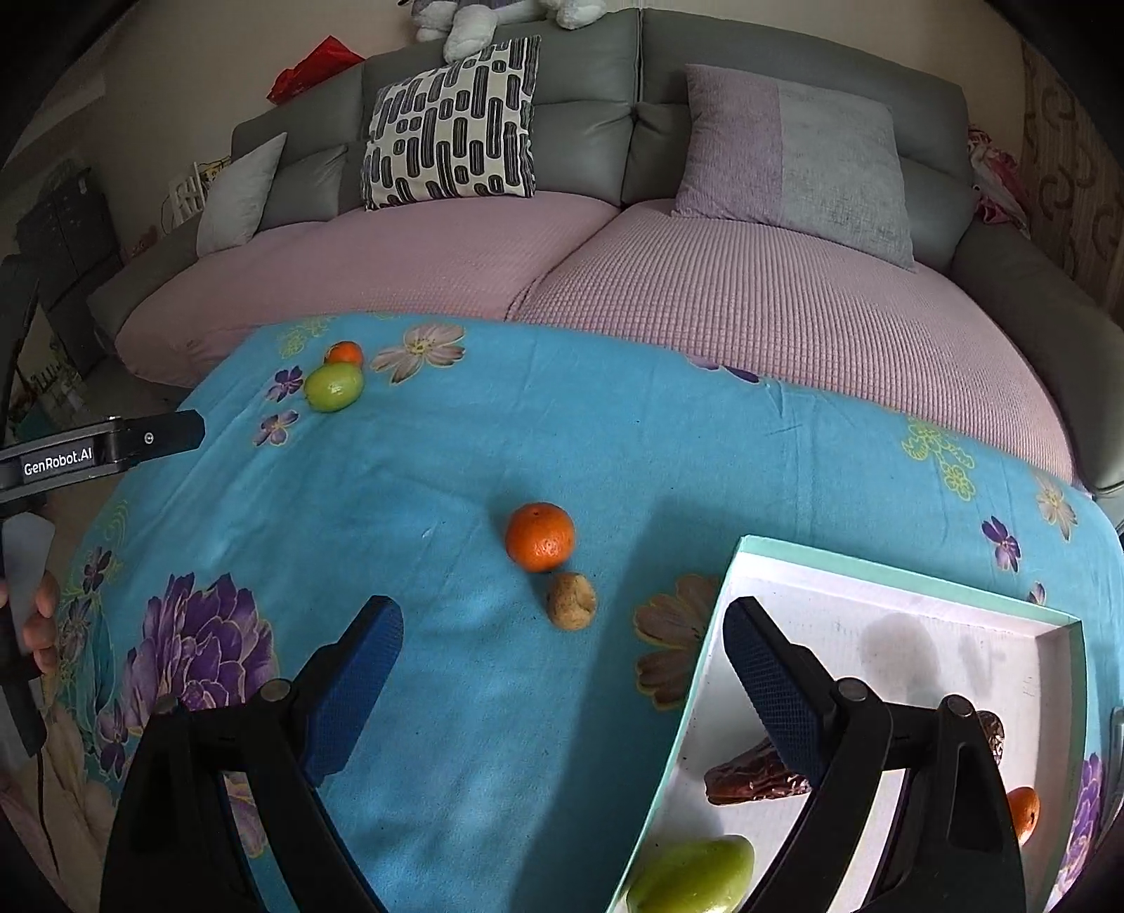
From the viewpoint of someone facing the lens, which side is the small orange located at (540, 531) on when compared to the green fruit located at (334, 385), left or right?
left
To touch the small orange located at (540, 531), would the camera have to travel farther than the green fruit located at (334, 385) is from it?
no
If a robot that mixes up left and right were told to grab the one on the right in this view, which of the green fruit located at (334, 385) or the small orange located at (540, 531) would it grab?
the green fruit
